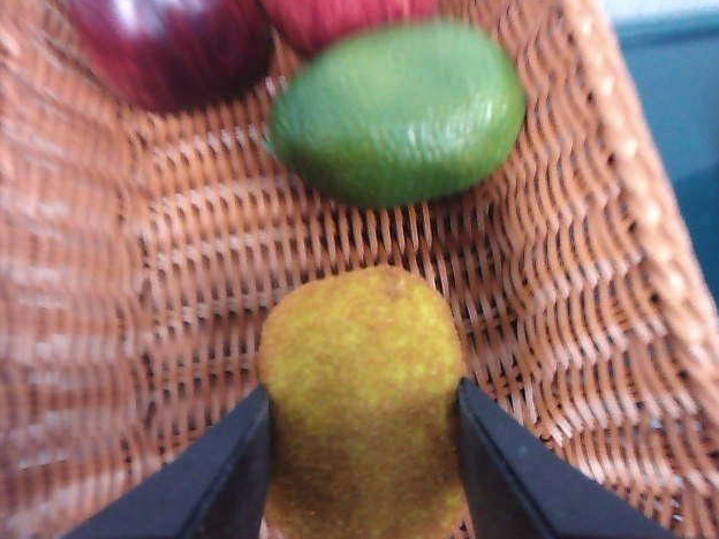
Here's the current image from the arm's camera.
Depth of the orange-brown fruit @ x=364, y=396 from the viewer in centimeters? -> 10.9
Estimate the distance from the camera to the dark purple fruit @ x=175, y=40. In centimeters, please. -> 16.3
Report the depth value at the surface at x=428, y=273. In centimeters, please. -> 19.0
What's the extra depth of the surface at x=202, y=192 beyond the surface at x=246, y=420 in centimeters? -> 9.6
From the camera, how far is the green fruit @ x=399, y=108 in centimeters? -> 15.3
